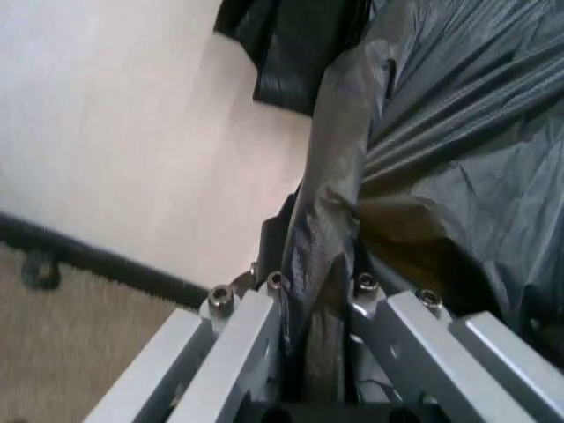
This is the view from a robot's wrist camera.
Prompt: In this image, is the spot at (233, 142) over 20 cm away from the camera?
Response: yes

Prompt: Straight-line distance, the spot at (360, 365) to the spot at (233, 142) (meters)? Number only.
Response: 0.333

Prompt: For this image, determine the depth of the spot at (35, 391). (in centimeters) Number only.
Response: 37.9

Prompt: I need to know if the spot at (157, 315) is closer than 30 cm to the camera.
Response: no

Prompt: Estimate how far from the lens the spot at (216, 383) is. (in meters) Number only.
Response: 0.062

